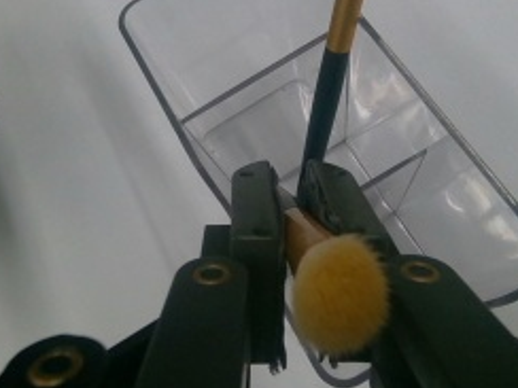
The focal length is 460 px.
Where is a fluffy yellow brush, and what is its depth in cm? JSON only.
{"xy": [338, 293], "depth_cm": 6.1}
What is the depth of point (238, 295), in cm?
6.7
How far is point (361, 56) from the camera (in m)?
0.140
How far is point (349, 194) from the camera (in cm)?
9.6
